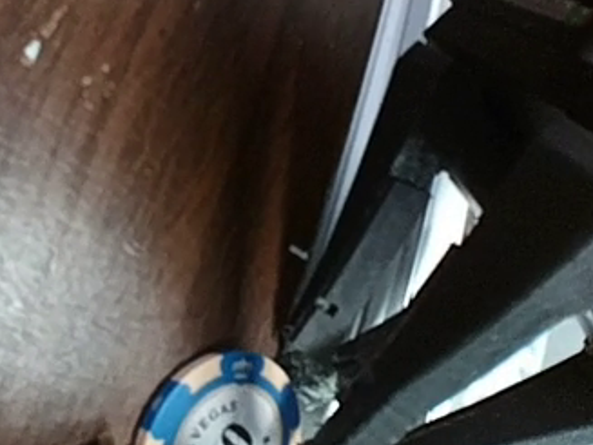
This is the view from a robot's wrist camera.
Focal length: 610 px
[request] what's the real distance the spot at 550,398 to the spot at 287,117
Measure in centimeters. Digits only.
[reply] 7.7
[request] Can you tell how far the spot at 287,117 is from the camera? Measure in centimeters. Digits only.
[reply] 12.6
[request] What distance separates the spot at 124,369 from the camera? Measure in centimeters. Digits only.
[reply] 9.7
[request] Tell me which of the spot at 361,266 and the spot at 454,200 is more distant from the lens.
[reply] spot at 454,200
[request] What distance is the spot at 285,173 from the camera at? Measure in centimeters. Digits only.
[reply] 12.5
